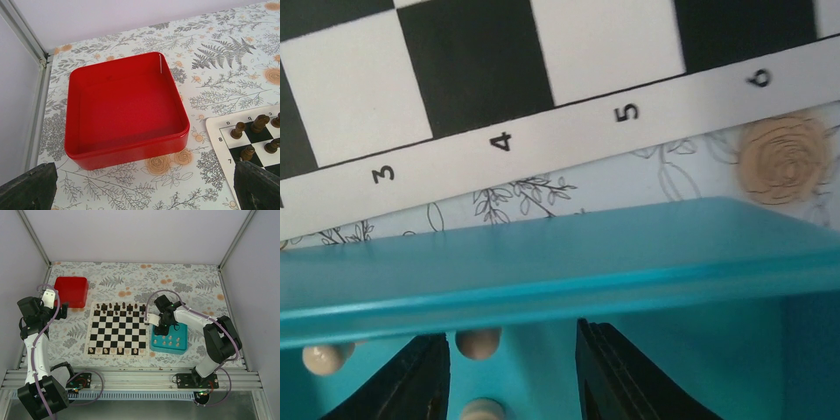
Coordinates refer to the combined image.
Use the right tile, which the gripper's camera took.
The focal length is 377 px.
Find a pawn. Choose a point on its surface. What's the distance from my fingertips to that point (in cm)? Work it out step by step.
Where the fingertips would meet: at (521, 347), depth: about 9.5 cm
Pawn: at (478, 343), depth: about 9.6 cm
Forward = object depth - fingertip depth = 9.6 - 9.5 = 0.1 cm
Right of the fingertips: about -1.1 cm
Down from the fingertips: about -0.1 cm
Total distance = sqrt(forward^2 + right^2 + down^2) = sqrt(0.1^2 + (-1.1)^2 + (-0.1)^2) = 1.1 cm
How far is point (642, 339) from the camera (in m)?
0.121
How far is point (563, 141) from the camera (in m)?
0.110
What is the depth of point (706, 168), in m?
0.111
